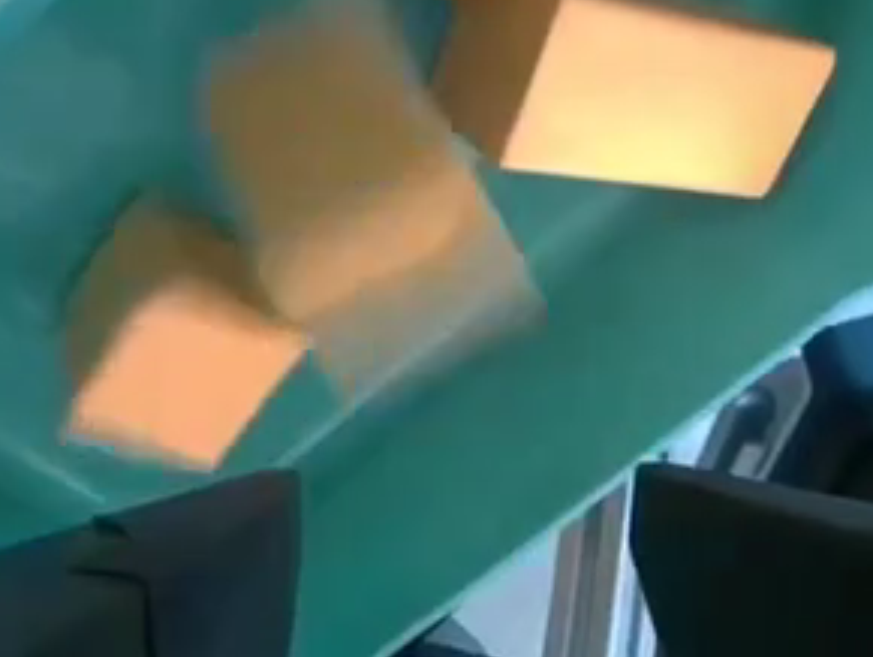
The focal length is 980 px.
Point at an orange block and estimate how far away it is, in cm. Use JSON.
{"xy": [612, 85], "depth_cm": 15.6}
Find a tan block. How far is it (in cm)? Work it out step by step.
Location: (185, 354)
Endpoints: (103, 443), (237, 250)
Size in pixels = sqrt((237 - 103)^2 + (443 - 250)^2) = 235 px
Real size ≈ 3.9 cm
Distance from the camera = focal length * real size / size in pixels = 980 * 3.9 / 235 = 16.3 cm
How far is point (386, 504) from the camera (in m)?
0.208
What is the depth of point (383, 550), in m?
0.204
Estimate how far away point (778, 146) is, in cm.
17.7
